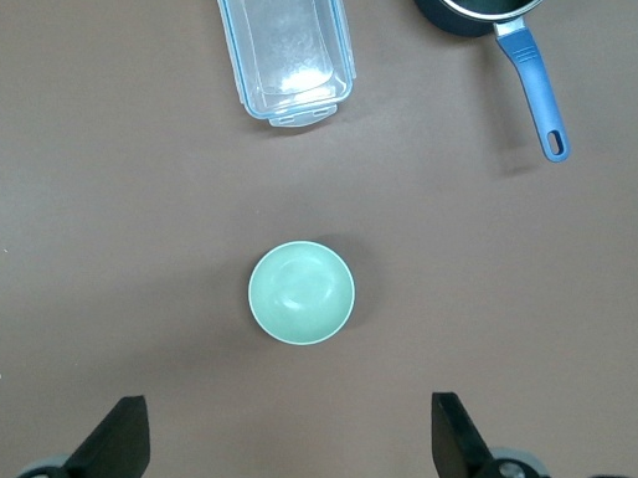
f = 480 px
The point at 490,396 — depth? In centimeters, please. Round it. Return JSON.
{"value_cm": 68}

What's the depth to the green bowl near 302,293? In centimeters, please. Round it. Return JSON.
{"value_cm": 65}

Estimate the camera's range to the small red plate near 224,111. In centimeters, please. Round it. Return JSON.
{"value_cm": null}

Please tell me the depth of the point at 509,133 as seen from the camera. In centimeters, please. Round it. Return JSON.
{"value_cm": 63}

